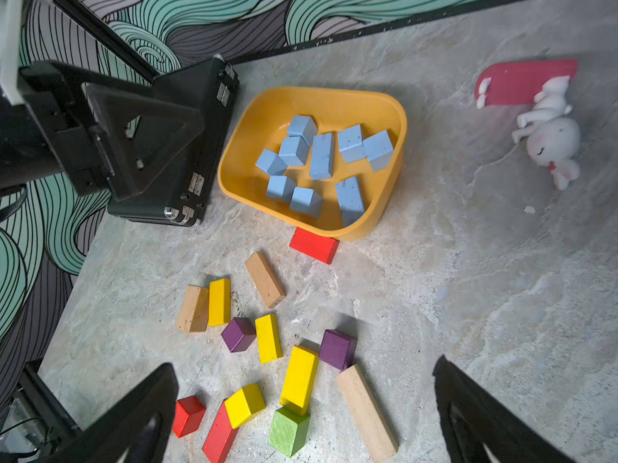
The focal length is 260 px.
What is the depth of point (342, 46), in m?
0.43
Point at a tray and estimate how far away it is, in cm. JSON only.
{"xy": [323, 100], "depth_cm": 34.8}
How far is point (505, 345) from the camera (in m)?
0.23
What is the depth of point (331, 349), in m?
0.27
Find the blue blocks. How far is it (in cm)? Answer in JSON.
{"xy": [321, 156], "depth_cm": 36.4}
